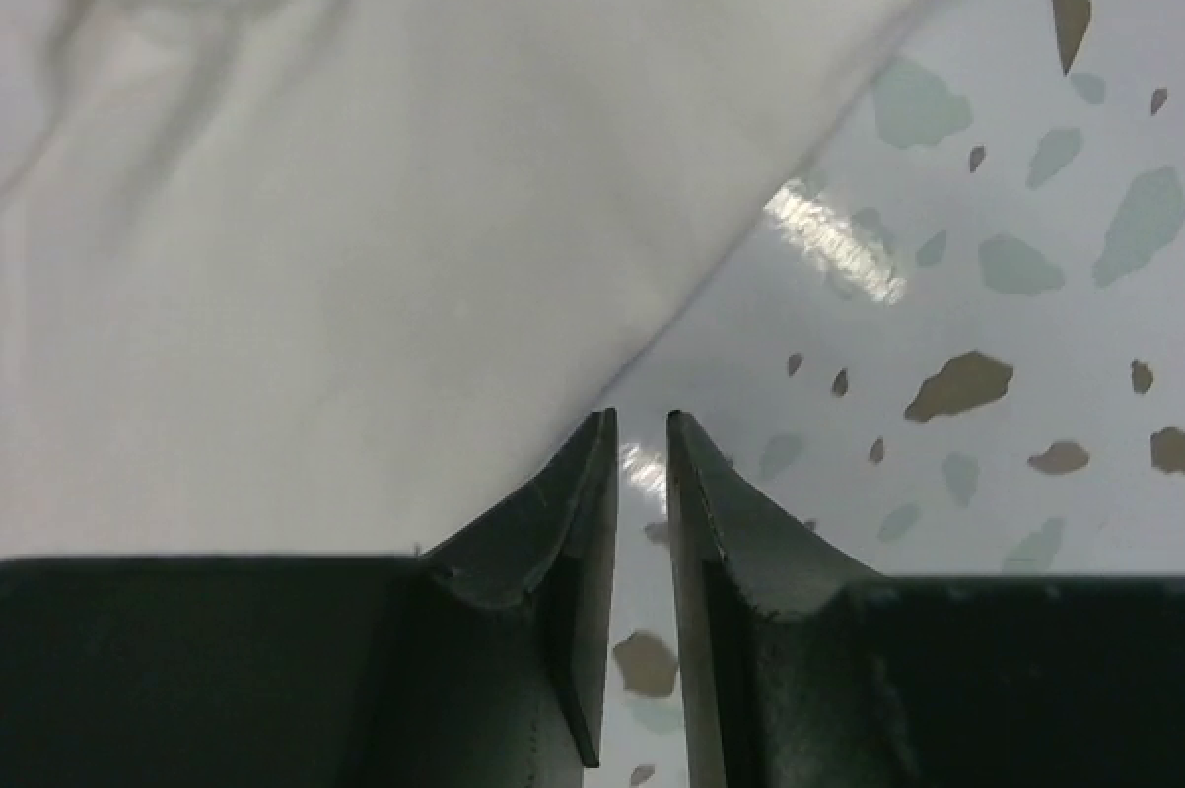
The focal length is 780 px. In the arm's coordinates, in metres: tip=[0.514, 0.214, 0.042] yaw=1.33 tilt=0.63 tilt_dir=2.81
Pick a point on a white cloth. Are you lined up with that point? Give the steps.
White cloth: at (397, 132)
Going straight down, the gripper lands at: (633, 391)
Offset right in the image ≈ -0.047 m
Offset up in the image ≈ 0.056 m
Image right, in the arm's axes = (cos(yaw), sin(yaw)) = (cos(1.33), sin(1.33)) = (0.238, 0.971)
Image up, in the arm's axes = (-sin(yaw), cos(yaw)) = (-0.971, 0.238)
Move = offset right × image right + offset up × image up = -0.047 × (0.238, 0.971) + 0.056 × (-0.971, 0.238) = (-0.066, -0.032) m
Goal = tip + move = (0.514, 0.214) + (-0.066, -0.032) = (0.448, 0.182) m
Length of the move = √((-0.066)² + (-0.032)²) = 0.073 m
Lined up (within 0.02 m)? 0.073 ≥ 0.02, so no
